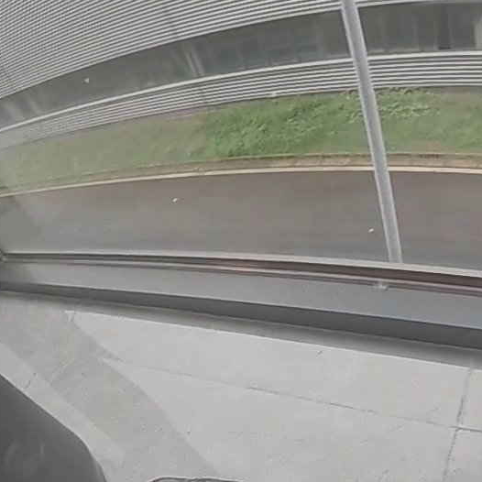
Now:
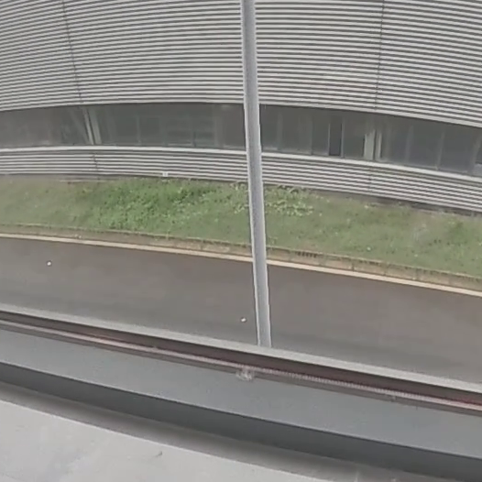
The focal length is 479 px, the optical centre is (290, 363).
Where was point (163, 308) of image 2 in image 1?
[307, 239]
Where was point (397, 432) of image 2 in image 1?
out of view
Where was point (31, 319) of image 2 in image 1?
[200, 260]
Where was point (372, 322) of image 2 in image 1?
[473, 235]
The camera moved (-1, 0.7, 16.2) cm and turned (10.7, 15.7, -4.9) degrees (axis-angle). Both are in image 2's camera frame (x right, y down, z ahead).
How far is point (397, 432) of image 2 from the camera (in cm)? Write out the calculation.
Same point in image 1: out of view, so can't triangulate
Estimated depth ≈ 49.8 cm
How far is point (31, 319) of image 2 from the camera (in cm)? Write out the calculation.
Same point in image 1: (200, 260)
Lens distortion: too large to triangulate
Estimated depth ≈ 62.8 cm
